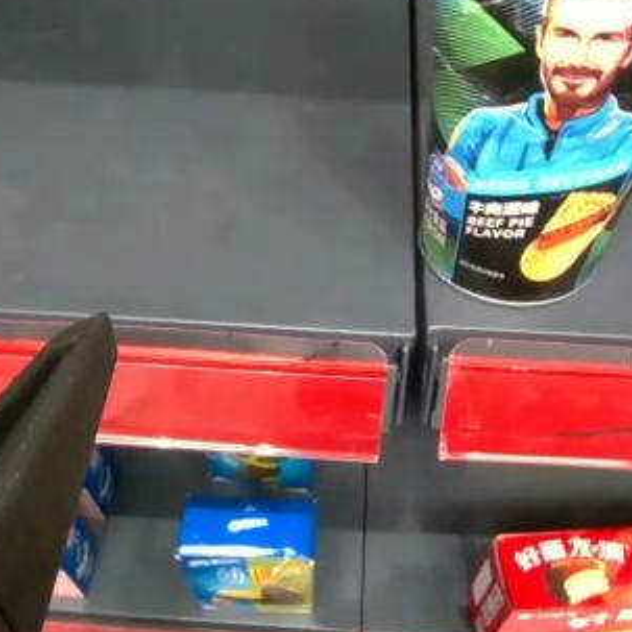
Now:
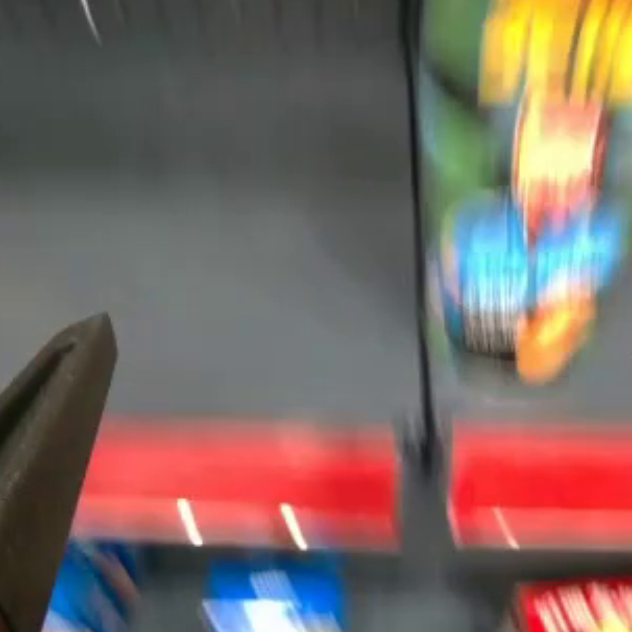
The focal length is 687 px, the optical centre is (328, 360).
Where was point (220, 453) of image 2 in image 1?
[196, 380]
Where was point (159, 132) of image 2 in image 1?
[133, 32]
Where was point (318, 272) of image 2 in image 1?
[305, 191]
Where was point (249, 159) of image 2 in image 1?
[231, 66]
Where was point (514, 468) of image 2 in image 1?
[509, 403]
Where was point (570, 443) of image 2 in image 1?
[570, 379]
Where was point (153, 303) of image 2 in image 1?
[125, 217]
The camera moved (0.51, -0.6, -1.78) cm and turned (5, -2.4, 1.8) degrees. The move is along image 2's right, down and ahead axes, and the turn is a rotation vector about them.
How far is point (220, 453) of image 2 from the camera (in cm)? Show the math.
Same point in image 1: (196, 380)
Lens distortion: small
Corrected for the turn = (196, 380) rotated by (-5, 2.4, -1.8) degrees = (226, 444)
Disparity in y = 444 − 453 = -9 px, too small to triangulate
Estimated depth ≈ 25.8 cm
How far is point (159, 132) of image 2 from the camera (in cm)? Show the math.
Same point in image 1: (133, 32)
Lens distortion: small
Corrected for the turn = (133, 32) rotated by (-5, 2.4, -1.8) degrees = (161, 111)
Disparity in y = 111 − 132 = -21 px
Pixels from centre = 111 − 360 = -249 px
Depth = (focal length × move down − pixels from centre × move ahead) ÷ disparity = (687 × (-0.6) − (-249) × (-1.78)) ÷ (-21) = (-412.2 − 443.22) ÷ (-21) = -855.42 ÷ (-21) = 40.7 cm
